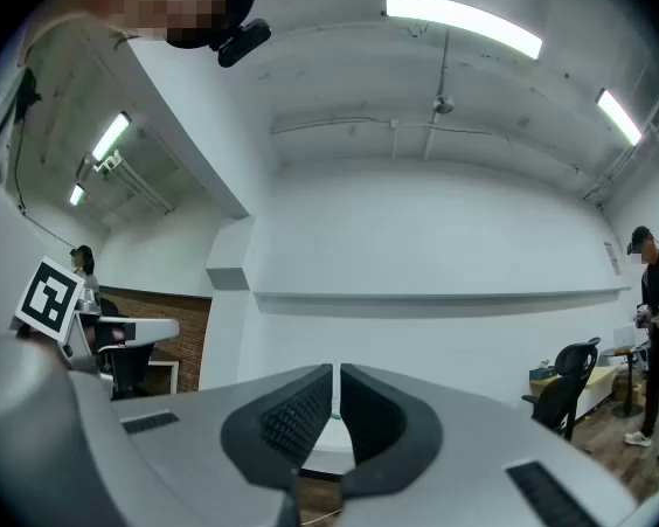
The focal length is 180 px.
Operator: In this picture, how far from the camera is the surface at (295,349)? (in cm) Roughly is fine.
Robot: That's 129 cm.
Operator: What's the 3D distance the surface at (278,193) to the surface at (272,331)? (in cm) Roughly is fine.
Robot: Estimated: 144 cm.
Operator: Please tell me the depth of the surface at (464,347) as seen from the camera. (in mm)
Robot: I'd say 1067 mm.
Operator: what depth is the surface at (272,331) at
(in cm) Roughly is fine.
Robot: The camera is 138 cm from the surface at (272,331).
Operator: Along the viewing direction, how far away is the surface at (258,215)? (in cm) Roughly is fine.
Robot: Approximately 154 cm.
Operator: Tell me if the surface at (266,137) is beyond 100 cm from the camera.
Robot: Yes.
